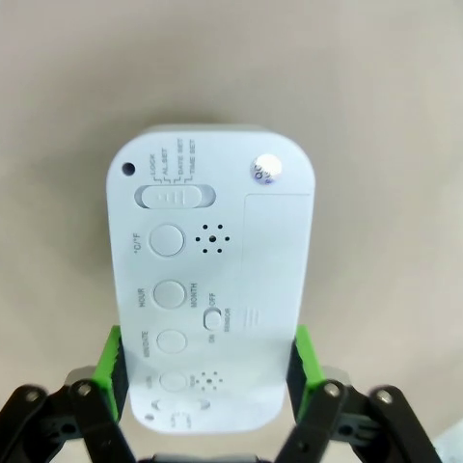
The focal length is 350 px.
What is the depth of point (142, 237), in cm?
11.0
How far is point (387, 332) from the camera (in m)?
0.253
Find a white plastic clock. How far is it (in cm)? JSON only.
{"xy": [210, 202], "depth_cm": 10.6}
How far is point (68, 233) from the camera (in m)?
0.203
